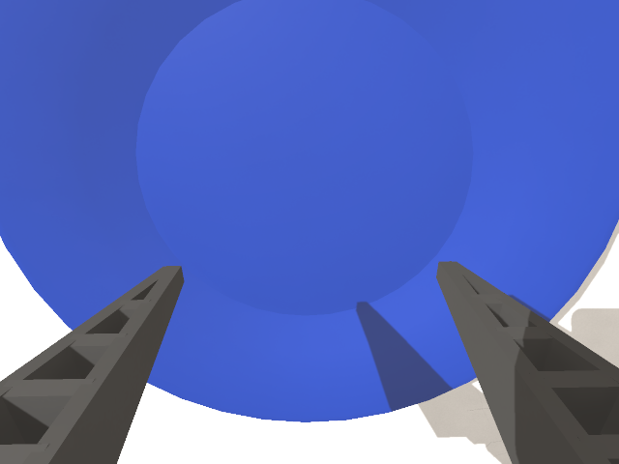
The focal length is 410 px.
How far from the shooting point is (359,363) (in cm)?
19.3

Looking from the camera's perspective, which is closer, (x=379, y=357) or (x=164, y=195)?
(x=164, y=195)

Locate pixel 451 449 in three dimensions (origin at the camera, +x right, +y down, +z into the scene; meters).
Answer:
(0.084, 0.128, 0.239)

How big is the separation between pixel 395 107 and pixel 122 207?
0.115 meters

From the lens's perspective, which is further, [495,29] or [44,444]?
[495,29]

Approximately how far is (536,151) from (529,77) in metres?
0.027

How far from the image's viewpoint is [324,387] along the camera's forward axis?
19.5 cm

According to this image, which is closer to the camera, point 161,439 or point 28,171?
point 28,171

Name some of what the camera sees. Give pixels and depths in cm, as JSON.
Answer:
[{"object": "plate", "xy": [308, 179], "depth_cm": 16.3}]

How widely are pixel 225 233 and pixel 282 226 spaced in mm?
25

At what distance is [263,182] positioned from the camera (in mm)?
163

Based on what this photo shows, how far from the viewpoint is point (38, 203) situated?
0.154 meters

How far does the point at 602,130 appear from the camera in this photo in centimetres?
13.8

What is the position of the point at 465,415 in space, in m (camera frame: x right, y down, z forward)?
(0.087, 0.102, 0.227)

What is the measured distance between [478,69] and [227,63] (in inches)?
3.47

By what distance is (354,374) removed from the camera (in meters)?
0.193

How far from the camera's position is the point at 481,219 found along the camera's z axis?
0.548 feet

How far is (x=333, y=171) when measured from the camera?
0.161 m
